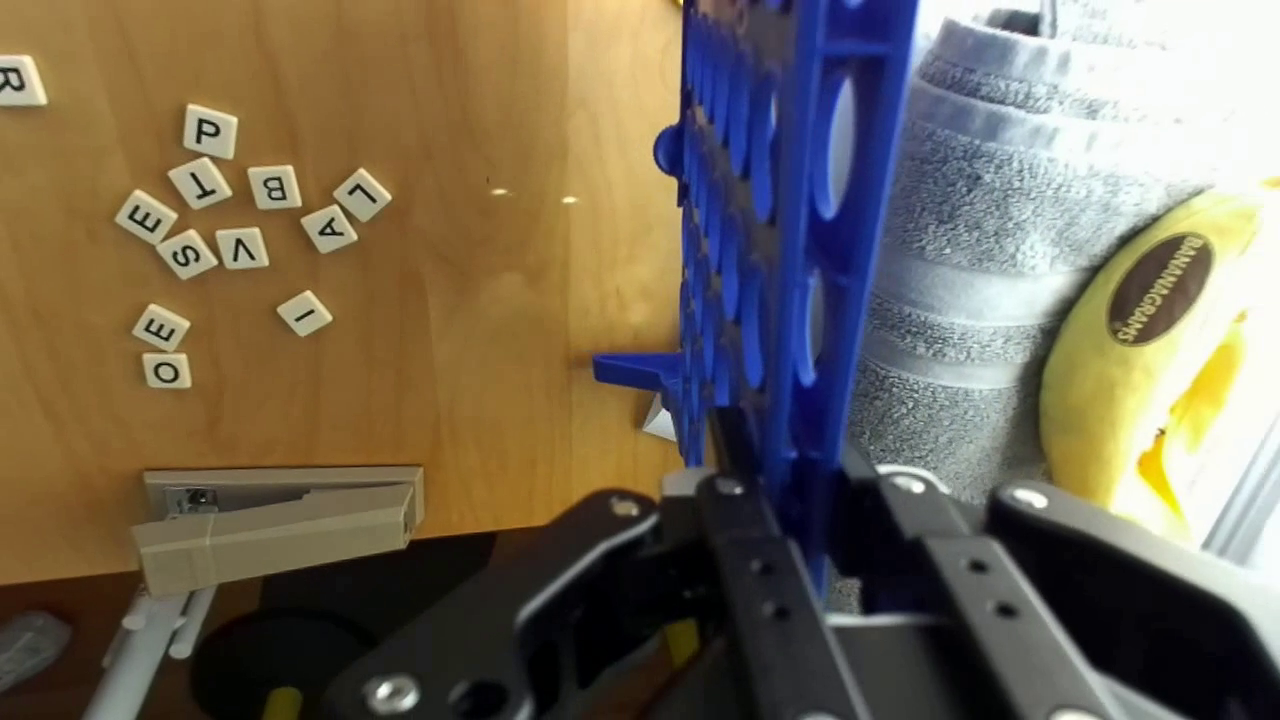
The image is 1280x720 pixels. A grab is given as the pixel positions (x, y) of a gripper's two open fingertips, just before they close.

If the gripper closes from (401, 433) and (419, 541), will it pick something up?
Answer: No

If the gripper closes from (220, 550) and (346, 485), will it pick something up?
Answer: No

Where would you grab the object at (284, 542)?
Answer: [[281, 458], [313, 570]]

